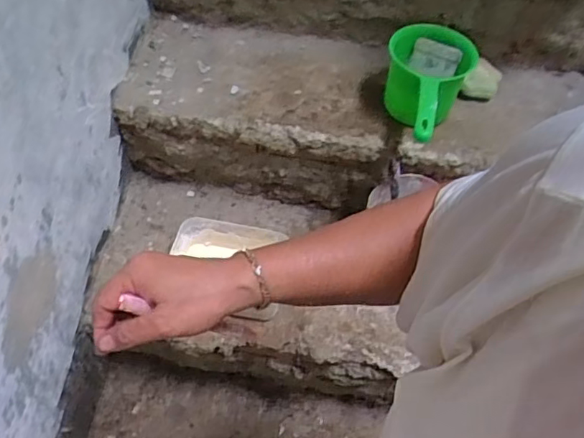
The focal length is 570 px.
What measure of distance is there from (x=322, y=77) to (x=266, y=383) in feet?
1.844

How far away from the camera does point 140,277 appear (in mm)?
414

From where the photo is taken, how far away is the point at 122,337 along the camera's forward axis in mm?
417

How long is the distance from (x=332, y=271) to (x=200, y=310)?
0.108 metres

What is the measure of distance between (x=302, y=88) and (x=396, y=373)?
486mm

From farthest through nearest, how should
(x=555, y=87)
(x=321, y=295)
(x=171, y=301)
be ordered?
(x=555, y=87)
(x=321, y=295)
(x=171, y=301)

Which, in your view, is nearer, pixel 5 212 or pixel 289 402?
pixel 5 212

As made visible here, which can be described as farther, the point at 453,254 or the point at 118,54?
the point at 118,54

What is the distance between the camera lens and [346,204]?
1012 mm

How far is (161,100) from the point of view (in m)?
0.916

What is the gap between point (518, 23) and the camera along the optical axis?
93.5 centimetres

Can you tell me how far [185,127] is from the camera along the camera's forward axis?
909mm

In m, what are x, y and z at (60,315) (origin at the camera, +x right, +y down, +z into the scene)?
(-0.328, 0.137, 0.807)

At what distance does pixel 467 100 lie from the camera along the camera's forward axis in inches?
37.98

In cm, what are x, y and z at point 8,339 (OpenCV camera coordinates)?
(-33.7, 14.4, 67.8)

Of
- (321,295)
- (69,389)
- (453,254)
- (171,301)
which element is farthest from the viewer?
(69,389)

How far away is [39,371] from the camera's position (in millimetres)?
759

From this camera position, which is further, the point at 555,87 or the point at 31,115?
the point at 555,87

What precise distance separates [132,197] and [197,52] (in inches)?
11.02

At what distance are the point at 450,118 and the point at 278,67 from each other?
304 mm

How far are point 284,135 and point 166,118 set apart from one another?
0.616 ft

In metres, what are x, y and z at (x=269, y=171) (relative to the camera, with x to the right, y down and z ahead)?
(-0.038, -0.081, 0.980)

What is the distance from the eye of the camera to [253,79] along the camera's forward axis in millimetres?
964
